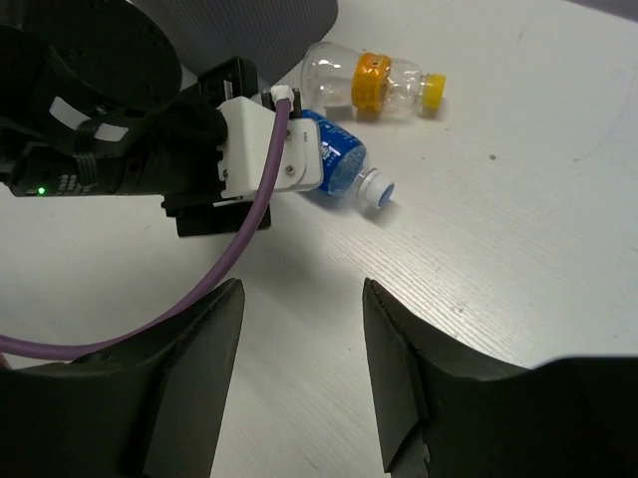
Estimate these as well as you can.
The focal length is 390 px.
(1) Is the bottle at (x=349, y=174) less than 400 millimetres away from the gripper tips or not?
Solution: yes
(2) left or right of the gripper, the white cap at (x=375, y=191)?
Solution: right
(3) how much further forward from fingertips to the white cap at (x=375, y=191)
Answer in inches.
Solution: 7 inches
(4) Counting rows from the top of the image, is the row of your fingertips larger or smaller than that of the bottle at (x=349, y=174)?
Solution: larger
